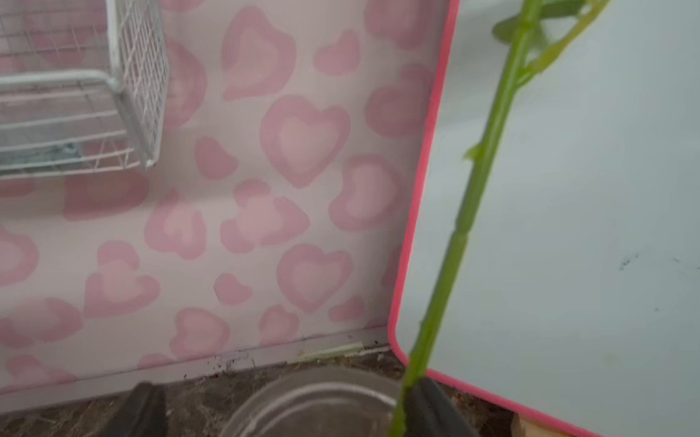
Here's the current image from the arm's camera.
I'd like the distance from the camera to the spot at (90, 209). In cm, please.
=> 31.1 cm
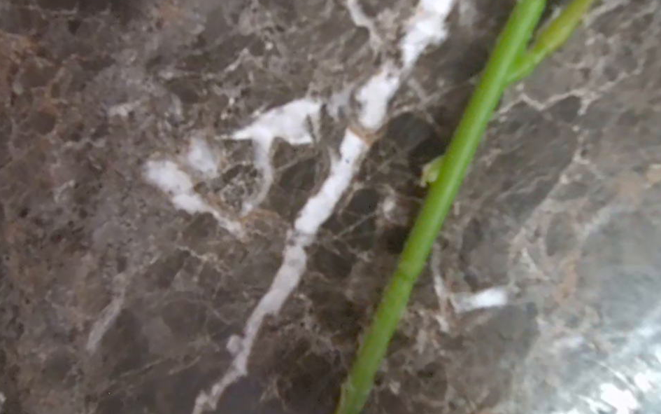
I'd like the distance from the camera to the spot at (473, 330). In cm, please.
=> 9.8 cm
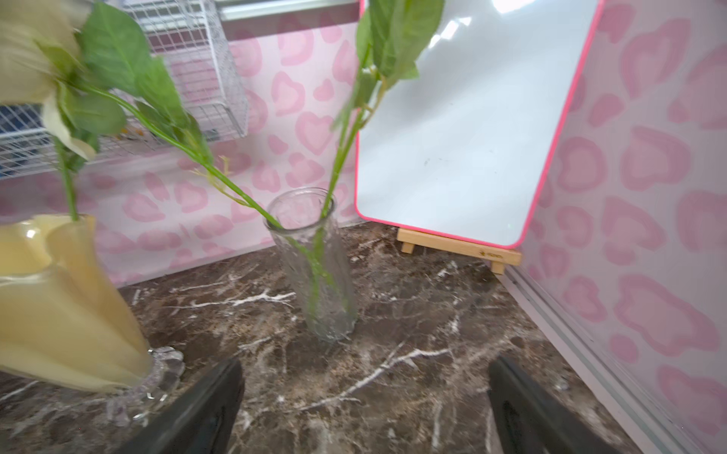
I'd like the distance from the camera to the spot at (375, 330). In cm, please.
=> 37.4 cm
